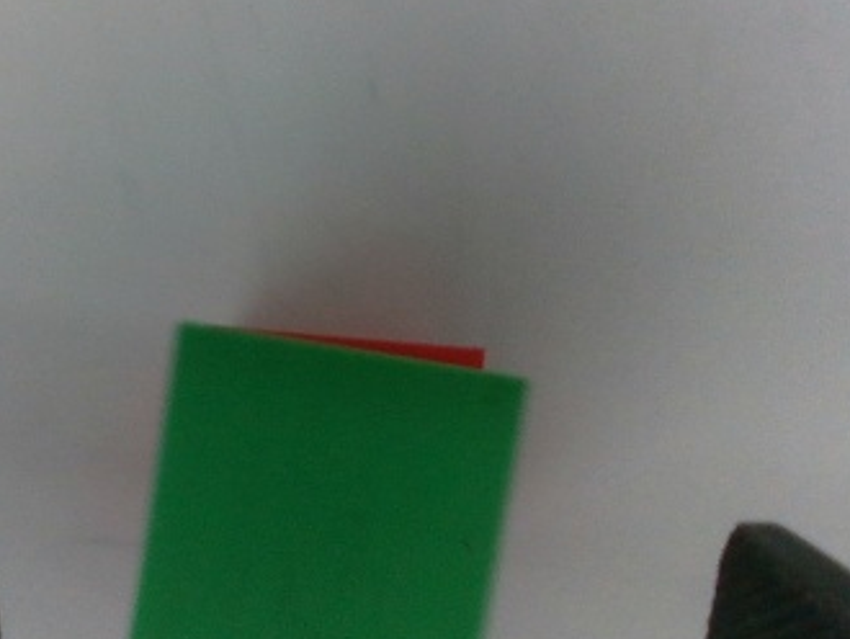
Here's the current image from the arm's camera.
Right now, the green cube at pixel <328, 519> is 3.9 centimetres from the gripper tips.
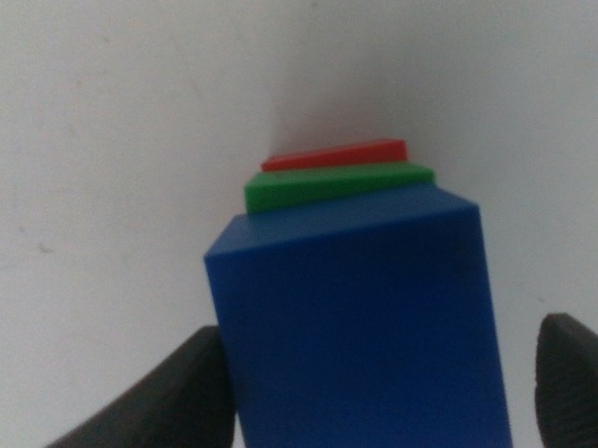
Right now, the green cube at pixel <339, 183> is 7.1 centimetres from the gripper tips.
